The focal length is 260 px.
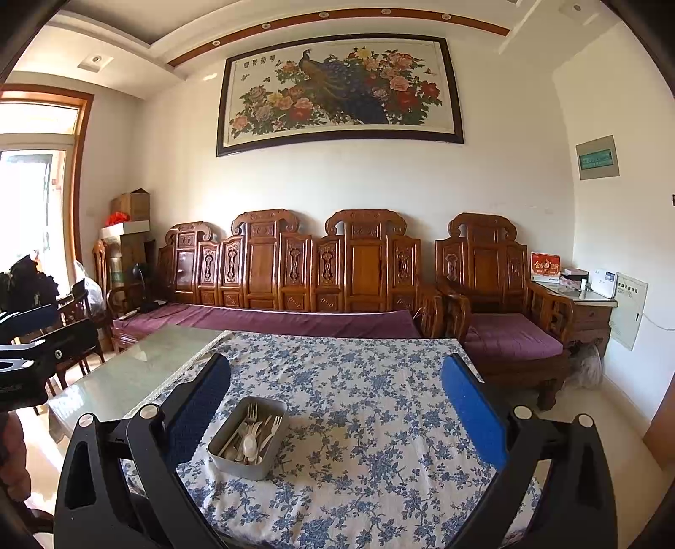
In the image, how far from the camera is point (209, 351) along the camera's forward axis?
2.859ft

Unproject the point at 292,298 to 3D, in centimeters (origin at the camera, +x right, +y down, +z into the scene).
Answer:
(-28.4, 9.0, 170.7)

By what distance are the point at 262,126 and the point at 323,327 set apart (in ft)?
4.852

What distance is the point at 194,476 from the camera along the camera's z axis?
14.00 inches

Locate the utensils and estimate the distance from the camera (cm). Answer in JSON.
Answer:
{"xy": [251, 433], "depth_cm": 48.0}

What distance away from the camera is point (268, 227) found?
1730 millimetres

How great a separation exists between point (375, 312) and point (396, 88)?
1.558m

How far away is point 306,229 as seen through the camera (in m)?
1.743

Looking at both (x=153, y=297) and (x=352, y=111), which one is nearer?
(x=352, y=111)

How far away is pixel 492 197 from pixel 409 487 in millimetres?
1758

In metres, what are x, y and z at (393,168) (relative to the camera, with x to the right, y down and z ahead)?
(0.379, -0.770, 1.565)

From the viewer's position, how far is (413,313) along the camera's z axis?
156.0 cm

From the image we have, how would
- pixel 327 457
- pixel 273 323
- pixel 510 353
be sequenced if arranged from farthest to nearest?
pixel 273 323, pixel 510 353, pixel 327 457

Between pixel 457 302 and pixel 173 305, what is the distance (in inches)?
78.35

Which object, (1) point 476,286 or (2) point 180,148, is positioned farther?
(2) point 180,148

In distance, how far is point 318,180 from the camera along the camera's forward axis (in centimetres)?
165.7

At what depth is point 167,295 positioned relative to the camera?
6.130ft

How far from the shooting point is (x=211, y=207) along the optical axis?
1808 millimetres
